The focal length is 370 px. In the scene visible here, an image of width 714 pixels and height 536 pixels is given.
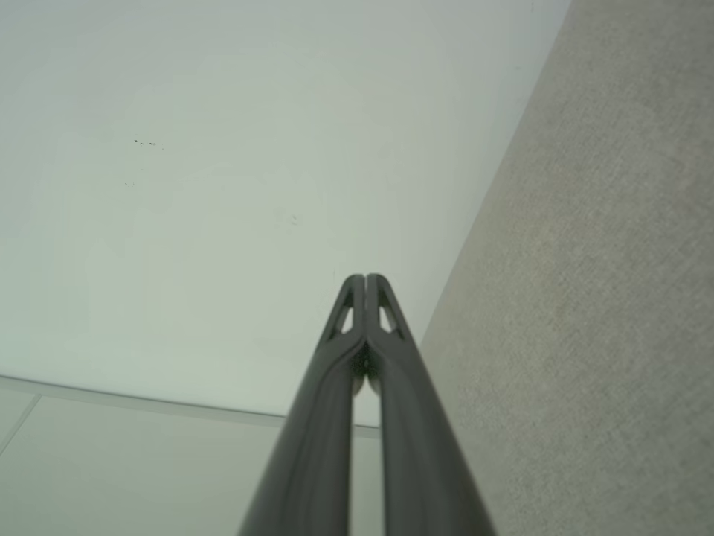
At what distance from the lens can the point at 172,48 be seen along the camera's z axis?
0.515 meters

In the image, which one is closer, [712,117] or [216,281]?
[712,117]

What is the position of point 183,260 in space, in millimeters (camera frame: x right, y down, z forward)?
(-346, -16, 731)

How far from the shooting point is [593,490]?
0.604 ft

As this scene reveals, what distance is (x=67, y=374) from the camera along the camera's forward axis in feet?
2.906

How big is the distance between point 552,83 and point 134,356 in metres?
0.933

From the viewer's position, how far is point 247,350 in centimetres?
87.6

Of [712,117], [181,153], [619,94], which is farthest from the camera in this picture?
[181,153]

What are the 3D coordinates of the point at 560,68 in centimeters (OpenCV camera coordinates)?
(16.5, -16.1, 28.7)

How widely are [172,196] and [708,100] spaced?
697 millimetres

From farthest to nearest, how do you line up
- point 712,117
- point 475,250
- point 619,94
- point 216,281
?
point 216,281 > point 475,250 > point 619,94 > point 712,117

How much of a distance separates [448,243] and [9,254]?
882mm

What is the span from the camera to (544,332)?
243 millimetres

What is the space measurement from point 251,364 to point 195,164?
1.653 ft

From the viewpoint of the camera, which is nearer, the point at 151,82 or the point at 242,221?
the point at 151,82

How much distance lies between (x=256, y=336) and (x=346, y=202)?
40.3cm

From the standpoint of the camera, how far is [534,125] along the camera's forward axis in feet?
1.034

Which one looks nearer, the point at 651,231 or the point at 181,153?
the point at 651,231

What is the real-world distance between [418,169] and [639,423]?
19.21 inches

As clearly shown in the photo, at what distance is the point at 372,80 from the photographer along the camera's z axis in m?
0.519

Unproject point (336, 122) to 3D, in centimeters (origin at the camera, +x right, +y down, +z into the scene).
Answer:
(-3.1, -22.4, 55.9)

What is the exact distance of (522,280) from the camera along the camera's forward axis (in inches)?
11.14

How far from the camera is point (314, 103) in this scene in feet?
1.786
